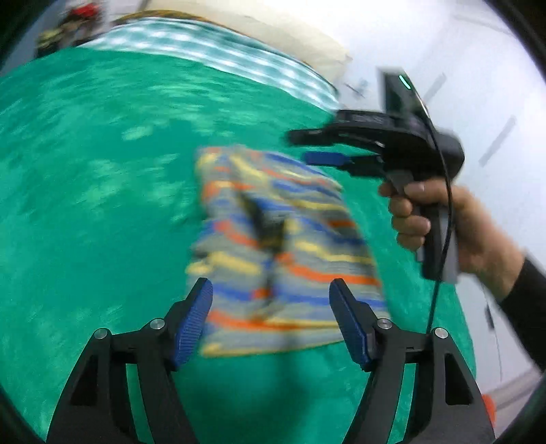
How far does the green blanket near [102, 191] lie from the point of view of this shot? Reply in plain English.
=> The estimated depth of the green blanket near [102, 191] from the camera is 0.177 m.
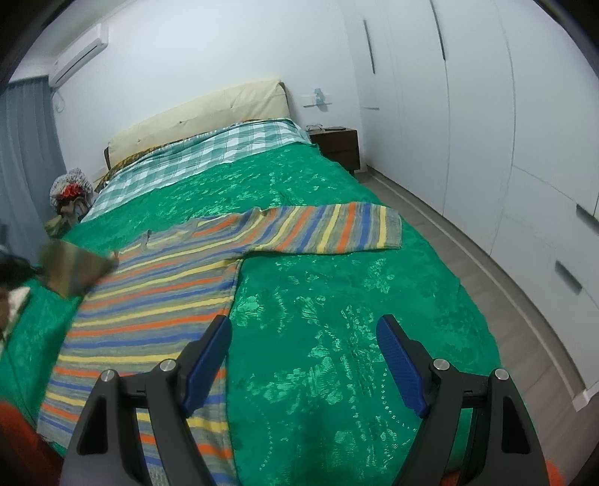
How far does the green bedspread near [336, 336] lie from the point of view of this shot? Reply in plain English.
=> The estimated depth of the green bedspread near [336, 336] from the camera is 0.211 m.
